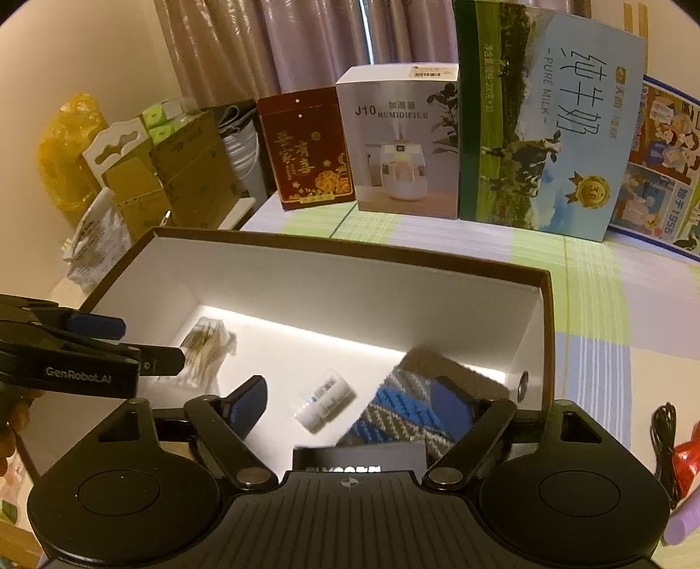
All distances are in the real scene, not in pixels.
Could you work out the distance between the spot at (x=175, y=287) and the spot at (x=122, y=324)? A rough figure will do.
0.10 m

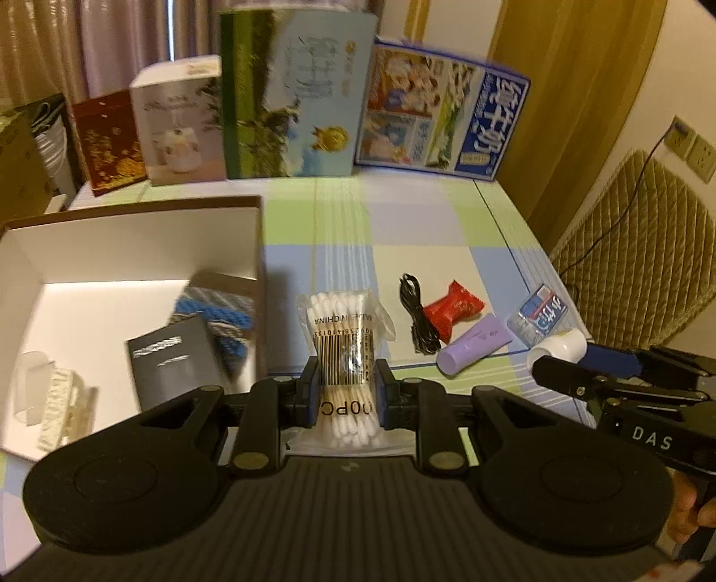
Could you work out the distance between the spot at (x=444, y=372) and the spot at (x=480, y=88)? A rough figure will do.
0.45 m

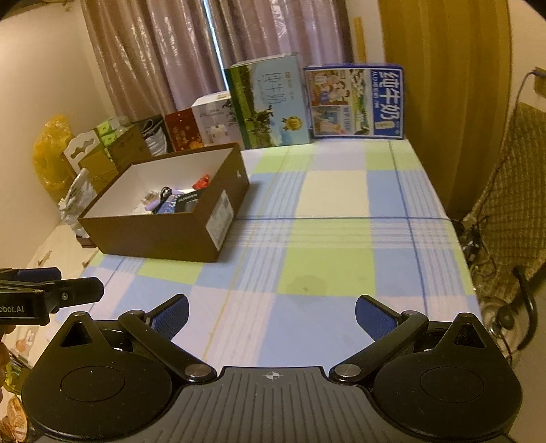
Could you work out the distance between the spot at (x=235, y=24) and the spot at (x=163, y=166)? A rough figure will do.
1.20 m

